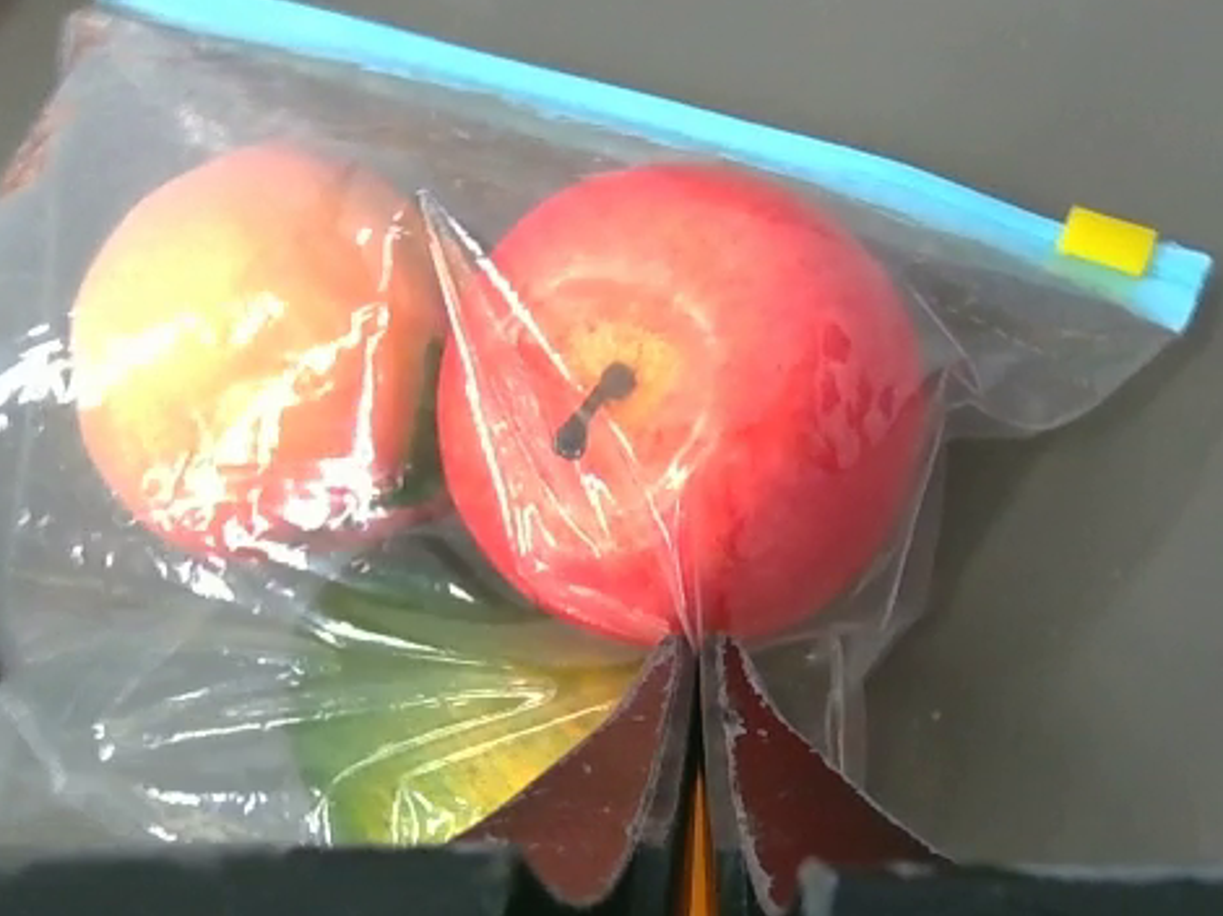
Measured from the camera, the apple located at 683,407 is 137 millimetres away.
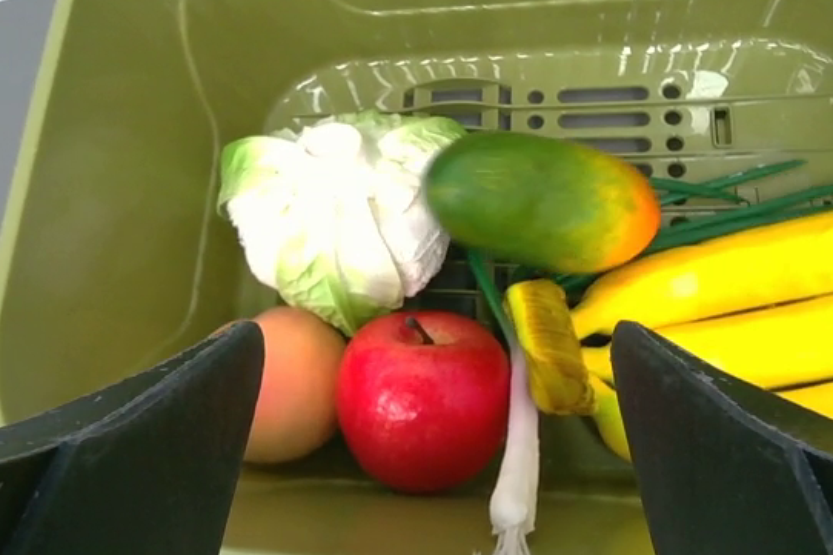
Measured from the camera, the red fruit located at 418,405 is 228 millimetres away.
